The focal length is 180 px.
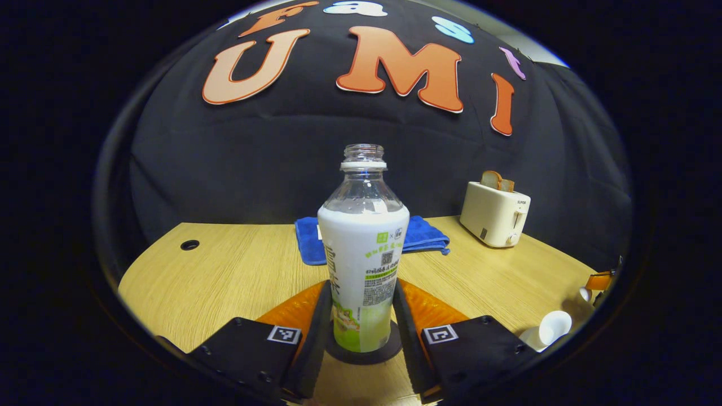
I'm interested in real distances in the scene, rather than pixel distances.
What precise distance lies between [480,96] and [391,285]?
62.5cm

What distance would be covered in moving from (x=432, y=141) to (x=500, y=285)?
0.400 m

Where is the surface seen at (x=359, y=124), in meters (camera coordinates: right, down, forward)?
(-0.003, -0.200, 0.358)

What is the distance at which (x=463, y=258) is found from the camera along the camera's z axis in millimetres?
311

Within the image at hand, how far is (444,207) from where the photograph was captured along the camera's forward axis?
0.501m

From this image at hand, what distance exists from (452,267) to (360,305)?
25.6 cm

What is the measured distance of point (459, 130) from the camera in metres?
0.400

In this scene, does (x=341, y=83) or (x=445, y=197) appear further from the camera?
(x=445, y=197)

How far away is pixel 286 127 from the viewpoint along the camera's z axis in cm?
32.8

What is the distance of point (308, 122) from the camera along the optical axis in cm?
33.4

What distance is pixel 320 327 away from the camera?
0.075 m

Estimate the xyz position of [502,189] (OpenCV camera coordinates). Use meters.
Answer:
(0.383, -0.049, 0.376)

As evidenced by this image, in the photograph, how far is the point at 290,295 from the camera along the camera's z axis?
20.6cm

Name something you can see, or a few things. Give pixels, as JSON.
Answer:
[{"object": "water bottle", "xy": [362, 254]}, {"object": "dark round coaster", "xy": [389, 349]}]

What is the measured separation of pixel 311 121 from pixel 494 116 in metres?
0.561

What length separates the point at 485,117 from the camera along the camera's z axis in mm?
393

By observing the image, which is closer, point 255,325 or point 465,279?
point 255,325

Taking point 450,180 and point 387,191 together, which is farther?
point 450,180
